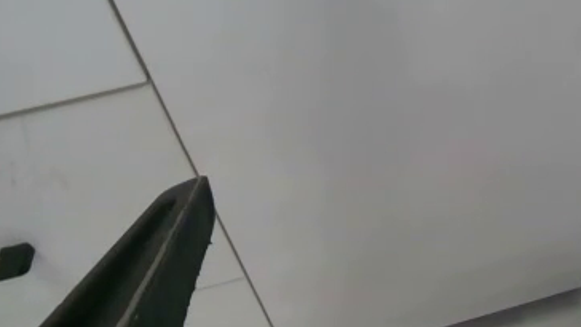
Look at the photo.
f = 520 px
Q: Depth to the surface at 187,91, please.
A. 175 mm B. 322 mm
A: B.
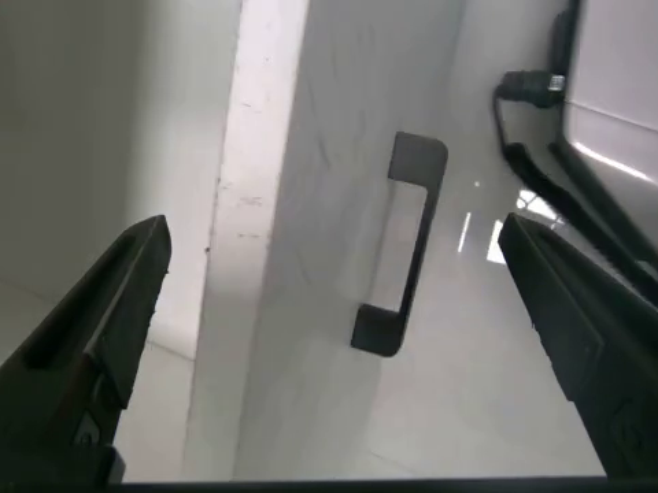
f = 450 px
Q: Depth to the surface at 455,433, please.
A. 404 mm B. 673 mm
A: B.
